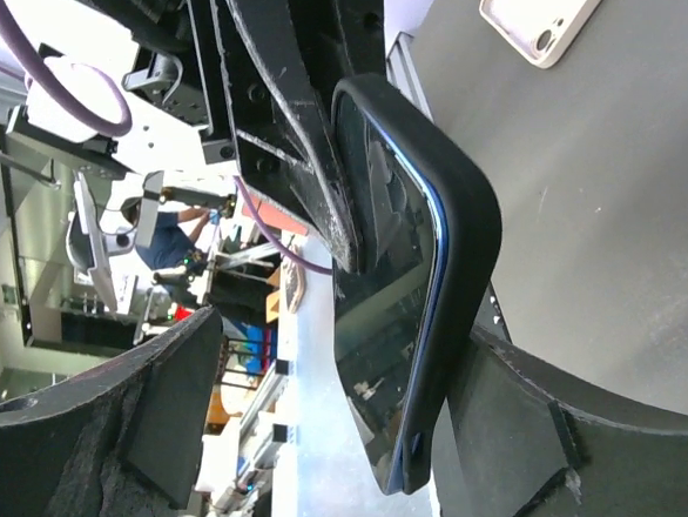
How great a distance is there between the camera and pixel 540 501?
0.250 feet

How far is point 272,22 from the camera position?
0.146m

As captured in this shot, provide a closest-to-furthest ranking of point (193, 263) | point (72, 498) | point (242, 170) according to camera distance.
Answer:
point (72, 498), point (242, 170), point (193, 263)

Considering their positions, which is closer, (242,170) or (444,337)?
(444,337)

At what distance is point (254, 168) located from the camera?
0.631 feet

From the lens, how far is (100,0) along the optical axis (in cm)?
21.8

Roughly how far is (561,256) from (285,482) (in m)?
0.571

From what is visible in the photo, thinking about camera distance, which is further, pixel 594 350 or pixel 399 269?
pixel 594 350

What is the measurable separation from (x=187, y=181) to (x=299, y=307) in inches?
29.33

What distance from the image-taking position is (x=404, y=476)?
0.160 m

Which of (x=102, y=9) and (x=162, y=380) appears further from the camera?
(x=102, y=9)

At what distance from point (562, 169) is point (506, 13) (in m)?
0.197

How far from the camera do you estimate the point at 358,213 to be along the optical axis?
0.464ft

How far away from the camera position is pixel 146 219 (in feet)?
2.769

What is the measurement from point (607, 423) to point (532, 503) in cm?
2.7

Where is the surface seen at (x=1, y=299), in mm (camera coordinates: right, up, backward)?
(-3120, -369, -4132)

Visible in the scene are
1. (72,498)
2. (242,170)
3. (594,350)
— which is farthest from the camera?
(594,350)

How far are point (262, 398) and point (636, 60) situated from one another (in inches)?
31.15

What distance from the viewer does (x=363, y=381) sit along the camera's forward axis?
164 mm

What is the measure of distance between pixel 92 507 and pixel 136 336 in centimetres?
361.2

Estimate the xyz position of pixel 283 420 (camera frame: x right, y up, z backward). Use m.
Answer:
(-0.101, -0.270, -0.769)

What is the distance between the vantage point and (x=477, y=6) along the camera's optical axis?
1.571 feet

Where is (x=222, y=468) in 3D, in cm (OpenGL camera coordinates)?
(-25.4, -43.7, -95.7)
